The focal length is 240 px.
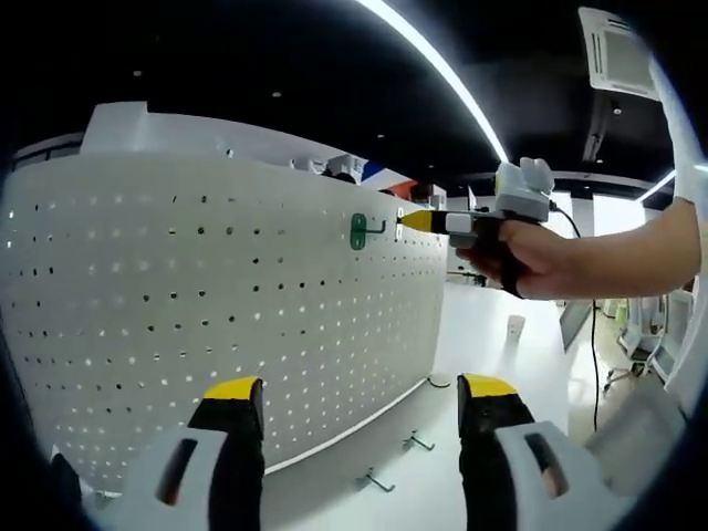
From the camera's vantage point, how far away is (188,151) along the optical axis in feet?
5.858

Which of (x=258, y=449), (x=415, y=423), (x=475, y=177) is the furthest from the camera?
(x=475, y=177)

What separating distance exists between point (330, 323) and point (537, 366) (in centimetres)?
61.0

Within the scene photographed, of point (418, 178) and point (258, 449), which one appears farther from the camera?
point (418, 178)

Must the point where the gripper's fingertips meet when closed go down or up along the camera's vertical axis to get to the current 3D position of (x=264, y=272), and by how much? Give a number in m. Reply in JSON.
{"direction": "up", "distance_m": 0.048}

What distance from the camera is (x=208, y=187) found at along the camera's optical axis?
15.5cm

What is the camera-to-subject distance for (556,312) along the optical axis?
96.0 centimetres

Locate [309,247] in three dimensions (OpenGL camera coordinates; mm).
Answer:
(-50, 23, -235)

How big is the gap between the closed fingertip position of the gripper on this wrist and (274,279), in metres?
0.123

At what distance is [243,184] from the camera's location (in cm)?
17.7

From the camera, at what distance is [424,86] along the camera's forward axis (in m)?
1.930

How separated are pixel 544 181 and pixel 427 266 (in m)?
0.263

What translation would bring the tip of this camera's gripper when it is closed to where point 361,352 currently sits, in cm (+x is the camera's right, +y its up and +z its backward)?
(0.7, -6.4, -18.8)

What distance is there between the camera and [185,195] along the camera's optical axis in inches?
5.58

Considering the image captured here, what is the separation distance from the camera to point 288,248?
0.218m

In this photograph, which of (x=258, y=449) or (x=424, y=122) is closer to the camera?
(x=258, y=449)

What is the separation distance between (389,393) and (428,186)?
16.364 ft

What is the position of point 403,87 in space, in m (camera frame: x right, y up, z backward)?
(0.501, 2.014, -1.975)

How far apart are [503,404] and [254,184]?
23.3 cm

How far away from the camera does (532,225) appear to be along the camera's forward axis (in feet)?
0.637

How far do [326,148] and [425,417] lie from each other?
3.425 meters

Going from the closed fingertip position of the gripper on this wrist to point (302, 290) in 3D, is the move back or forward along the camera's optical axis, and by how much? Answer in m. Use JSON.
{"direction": "forward", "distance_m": 0.111}

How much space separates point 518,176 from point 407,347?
329 mm

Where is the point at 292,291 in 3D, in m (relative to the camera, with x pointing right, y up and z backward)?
(-0.065, -0.021, -0.227)

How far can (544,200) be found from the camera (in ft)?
0.618

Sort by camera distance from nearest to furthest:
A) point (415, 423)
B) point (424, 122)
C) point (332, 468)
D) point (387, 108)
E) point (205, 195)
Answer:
point (205, 195) < point (332, 468) < point (415, 423) < point (387, 108) < point (424, 122)

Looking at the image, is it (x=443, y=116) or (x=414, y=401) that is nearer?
(x=414, y=401)
